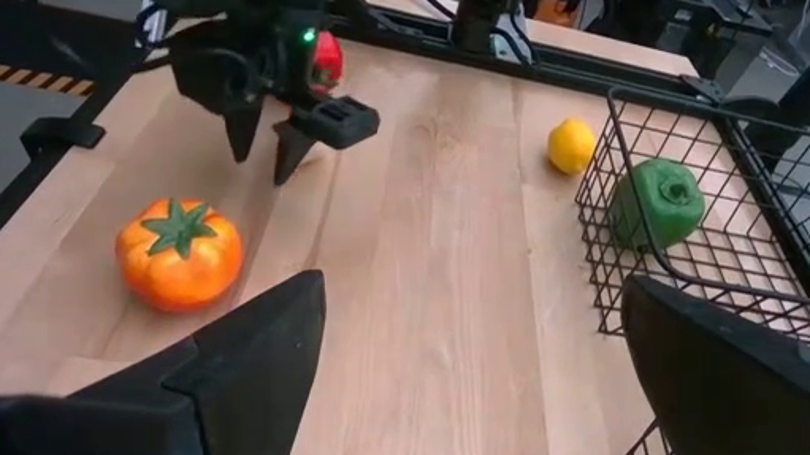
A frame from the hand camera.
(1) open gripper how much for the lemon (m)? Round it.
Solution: Maybe 0.05 m.
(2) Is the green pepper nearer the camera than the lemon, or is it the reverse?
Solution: The green pepper is closest.
